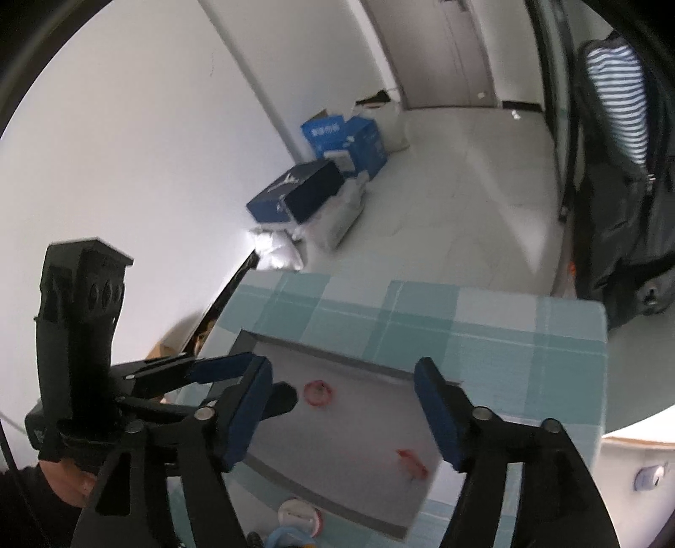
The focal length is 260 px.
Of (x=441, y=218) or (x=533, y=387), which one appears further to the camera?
(x=441, y=218)

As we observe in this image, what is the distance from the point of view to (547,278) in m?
0.599

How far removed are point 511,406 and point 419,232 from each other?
828 mm

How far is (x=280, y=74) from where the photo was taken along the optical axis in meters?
0.943

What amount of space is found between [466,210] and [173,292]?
1.165m

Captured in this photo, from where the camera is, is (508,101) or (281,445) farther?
(508,101)

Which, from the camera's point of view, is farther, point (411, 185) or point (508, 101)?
point (508, 101)

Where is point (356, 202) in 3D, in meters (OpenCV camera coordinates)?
(0.048, -0.370, 1.031)

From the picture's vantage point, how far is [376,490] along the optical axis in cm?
15.0

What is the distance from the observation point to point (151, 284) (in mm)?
762

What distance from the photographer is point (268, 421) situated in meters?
0.217

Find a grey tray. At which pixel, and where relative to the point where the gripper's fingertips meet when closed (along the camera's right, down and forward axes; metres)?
[358, 501], offset (0.010, 0.121, 0.020)

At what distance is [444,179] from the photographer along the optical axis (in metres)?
1.047

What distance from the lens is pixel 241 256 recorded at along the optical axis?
1.065 m

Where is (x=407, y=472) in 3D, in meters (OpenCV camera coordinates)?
(0.045, 0.128, 0.149)

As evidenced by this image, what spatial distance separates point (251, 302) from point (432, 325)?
0.748ft

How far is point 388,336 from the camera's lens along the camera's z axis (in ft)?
0.748

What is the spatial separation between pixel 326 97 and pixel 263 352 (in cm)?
157.8

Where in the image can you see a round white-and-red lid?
(301, 518)
